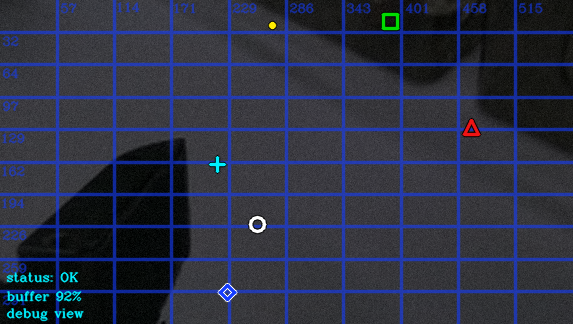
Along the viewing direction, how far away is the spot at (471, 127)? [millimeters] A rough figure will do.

210mm.

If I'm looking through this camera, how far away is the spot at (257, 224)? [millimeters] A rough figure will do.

198mm.

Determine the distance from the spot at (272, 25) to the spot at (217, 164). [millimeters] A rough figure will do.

94mm.

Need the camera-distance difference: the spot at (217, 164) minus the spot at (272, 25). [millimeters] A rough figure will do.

-59mm.

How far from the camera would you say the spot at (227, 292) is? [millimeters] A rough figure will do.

182mm.

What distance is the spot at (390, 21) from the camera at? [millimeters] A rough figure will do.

219mm.

